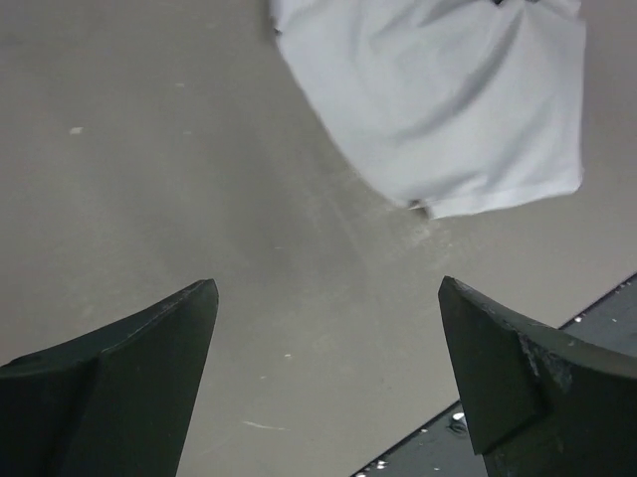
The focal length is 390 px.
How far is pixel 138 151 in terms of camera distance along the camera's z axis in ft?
0.741

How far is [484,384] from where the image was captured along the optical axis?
0.106 meters

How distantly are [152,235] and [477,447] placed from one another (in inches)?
7.88

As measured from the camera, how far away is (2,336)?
22.1 centimetres

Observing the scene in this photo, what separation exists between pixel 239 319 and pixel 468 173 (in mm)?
183

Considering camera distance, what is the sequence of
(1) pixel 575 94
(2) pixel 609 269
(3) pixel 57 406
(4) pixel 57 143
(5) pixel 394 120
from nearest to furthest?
(3) pixel 57 406 → (4) pixel 57 143 → (5) pixel 394 120 → (1) pixel 575 94 → (2) pixel 609 269

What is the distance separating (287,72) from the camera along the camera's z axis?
23.8 cm

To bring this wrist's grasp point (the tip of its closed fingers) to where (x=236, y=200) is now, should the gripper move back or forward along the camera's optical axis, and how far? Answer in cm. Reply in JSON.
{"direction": "forward", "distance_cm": 9.1}

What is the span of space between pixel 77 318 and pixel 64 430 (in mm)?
193

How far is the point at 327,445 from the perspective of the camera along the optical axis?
0.880 feet

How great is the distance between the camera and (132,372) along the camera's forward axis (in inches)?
3.43

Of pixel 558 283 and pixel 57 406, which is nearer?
pixel 57 406

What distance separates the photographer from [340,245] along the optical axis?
0.256m

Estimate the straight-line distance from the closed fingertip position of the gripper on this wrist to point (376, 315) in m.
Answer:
0.126

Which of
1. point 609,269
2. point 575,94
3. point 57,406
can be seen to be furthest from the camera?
point 609,269

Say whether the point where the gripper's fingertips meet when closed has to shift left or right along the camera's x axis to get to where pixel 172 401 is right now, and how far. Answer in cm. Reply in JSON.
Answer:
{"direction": "left", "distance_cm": 4.3}

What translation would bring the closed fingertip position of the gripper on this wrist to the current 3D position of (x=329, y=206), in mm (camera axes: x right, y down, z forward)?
(3, -40, 102)

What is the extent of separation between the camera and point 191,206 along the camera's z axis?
0.235 meters

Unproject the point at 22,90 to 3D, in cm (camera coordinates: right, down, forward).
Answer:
(-16.5, -8.2, 21.1)

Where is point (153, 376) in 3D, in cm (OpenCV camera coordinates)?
(-4.3, 3.5, 9.7)

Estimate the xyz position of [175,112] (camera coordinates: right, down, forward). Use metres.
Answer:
(-0.087, -0.075, 0.228)

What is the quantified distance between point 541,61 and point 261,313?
0.261m

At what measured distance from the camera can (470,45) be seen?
0.851 ft

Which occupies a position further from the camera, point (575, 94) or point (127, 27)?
point (575, 94)

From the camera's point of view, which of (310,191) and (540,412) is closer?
(540,412)

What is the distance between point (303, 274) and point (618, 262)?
249 millimetres

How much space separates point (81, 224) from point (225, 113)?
106mm
